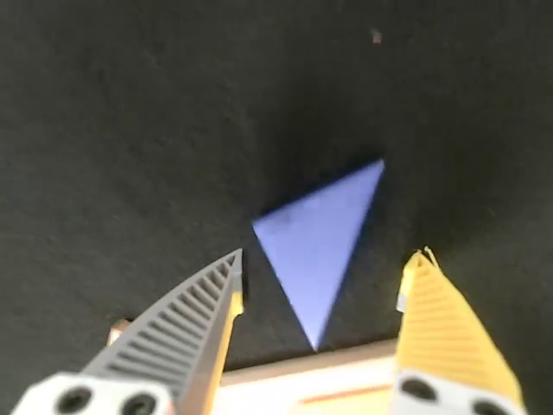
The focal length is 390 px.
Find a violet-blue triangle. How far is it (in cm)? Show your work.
Pixel: (315, 237)
Edges: (255, 220), (352, 255)
Span in the image = sqrt((352 - 255)^2 + (255 - 220)^2) = 103 px
True span ≈ 3.5 cm
Depth = focal length * true span / span in the image = 390 * 3.5 / 103 = 13.3 cm
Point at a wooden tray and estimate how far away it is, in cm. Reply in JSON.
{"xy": [337, 372], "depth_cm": 14.2}
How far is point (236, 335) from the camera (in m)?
0.15
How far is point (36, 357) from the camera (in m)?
0.18
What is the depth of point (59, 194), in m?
0.15
